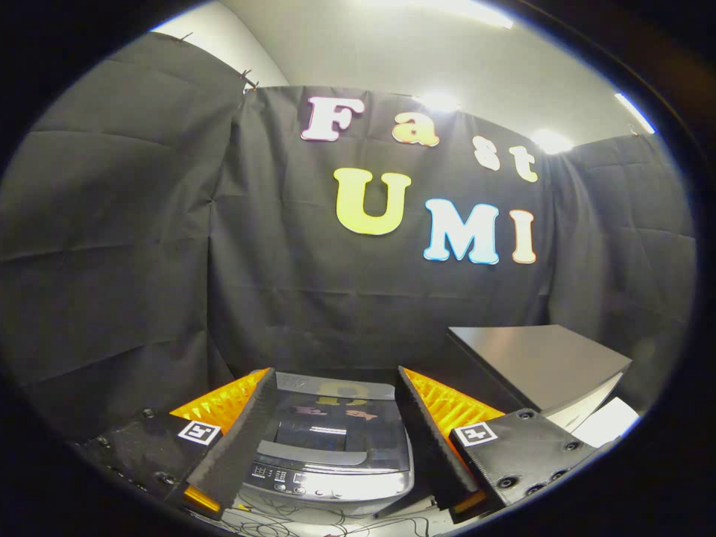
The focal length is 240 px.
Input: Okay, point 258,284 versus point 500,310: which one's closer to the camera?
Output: point 258,284
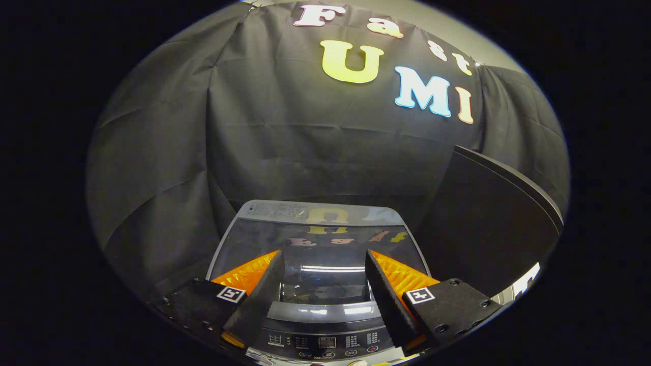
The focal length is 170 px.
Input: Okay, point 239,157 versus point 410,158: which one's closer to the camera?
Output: point 239,157
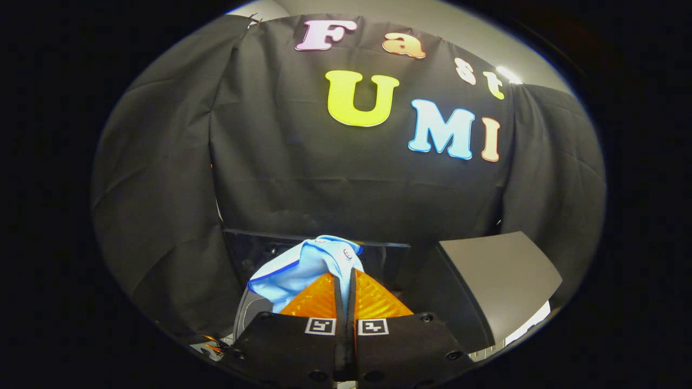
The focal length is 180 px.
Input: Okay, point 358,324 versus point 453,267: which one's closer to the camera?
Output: point 358,324
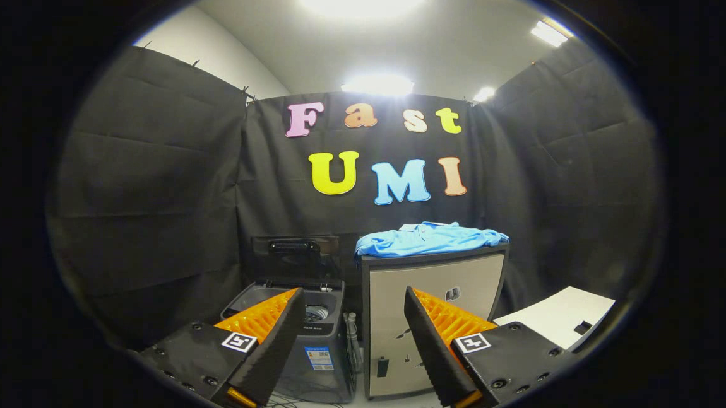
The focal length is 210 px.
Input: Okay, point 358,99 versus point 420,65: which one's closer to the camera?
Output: point 358,99
